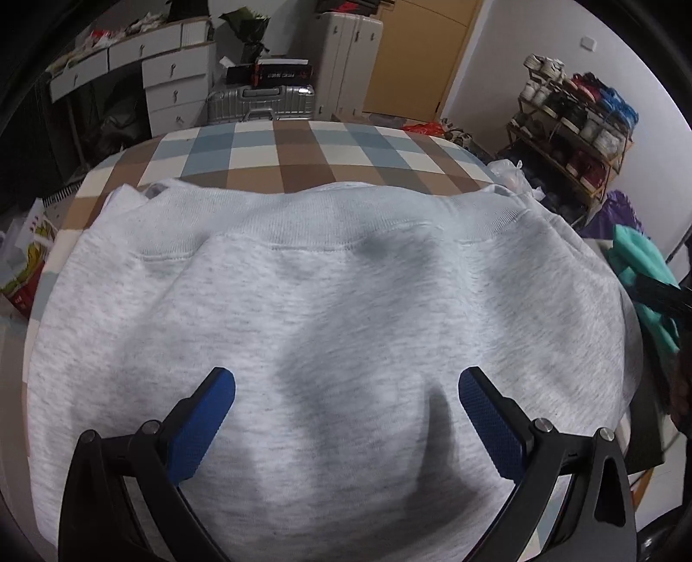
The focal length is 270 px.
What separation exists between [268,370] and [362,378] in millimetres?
46

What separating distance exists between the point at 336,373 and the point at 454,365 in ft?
0.189

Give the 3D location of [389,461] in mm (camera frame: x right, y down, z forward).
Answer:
(18, 69, 95)

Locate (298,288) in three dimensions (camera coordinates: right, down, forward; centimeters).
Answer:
(-2.7, -0.4, 15.0)

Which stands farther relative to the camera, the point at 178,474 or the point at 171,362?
the point at 171,362

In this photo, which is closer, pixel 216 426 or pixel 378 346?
pixel 216 426

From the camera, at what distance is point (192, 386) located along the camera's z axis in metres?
0.103

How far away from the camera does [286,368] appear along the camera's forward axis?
0.124 m

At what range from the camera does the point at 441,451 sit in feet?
0.321

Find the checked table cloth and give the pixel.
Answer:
(302, 151)

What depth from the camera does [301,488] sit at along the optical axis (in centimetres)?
9.1

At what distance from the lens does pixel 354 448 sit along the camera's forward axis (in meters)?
0.099

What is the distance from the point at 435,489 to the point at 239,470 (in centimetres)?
8.5

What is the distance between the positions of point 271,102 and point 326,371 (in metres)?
1.389

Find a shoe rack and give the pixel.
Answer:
(575, 129)

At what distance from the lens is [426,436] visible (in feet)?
0.330

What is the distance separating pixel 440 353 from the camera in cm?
12.2

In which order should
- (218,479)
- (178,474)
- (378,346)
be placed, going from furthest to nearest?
(378,346) > (218,479) > (178,474)

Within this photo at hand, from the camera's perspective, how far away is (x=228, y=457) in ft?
0.292

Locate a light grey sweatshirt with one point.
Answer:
(328, 311)
